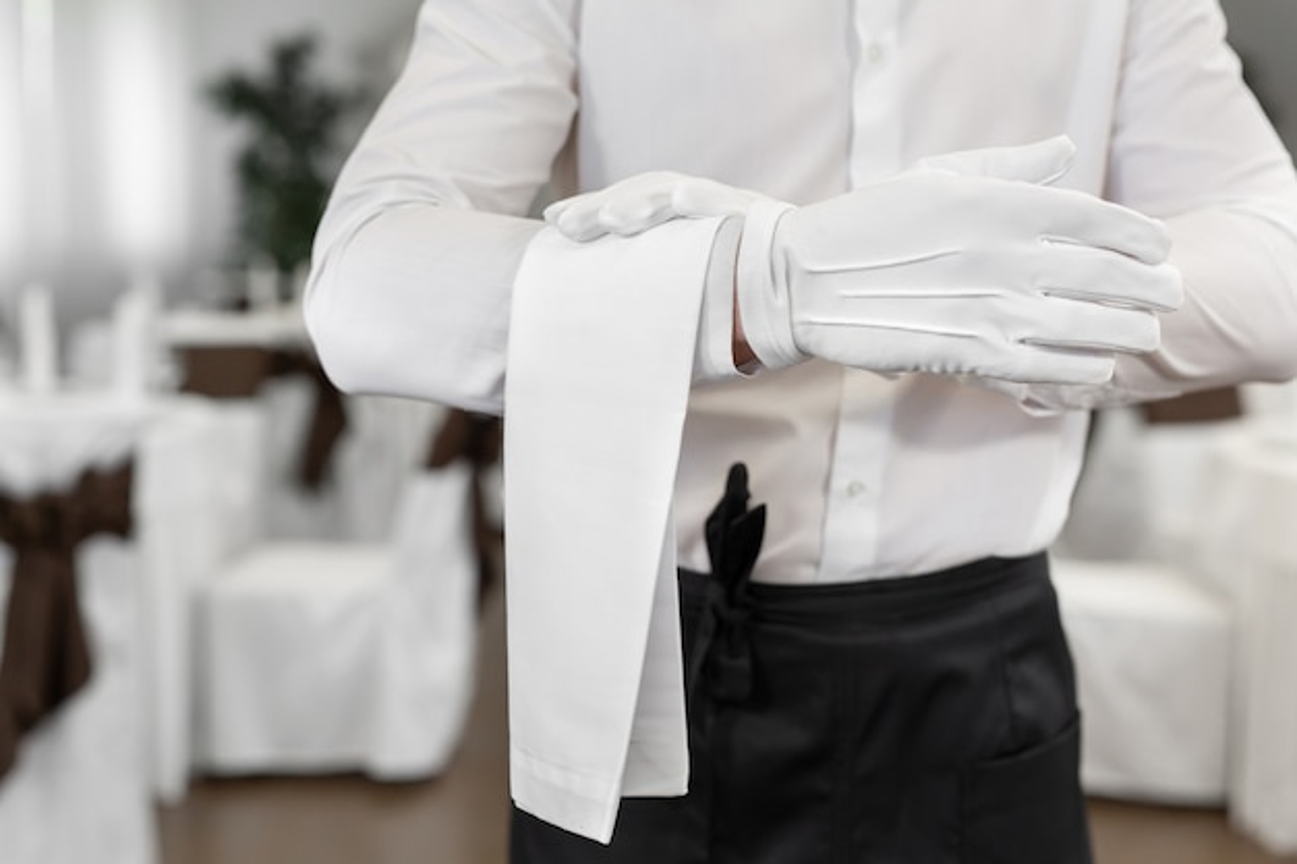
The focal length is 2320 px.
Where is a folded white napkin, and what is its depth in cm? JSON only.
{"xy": [599, 519], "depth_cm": 131.7}
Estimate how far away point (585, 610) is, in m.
1.321
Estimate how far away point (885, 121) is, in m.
1.554
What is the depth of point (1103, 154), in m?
1.615
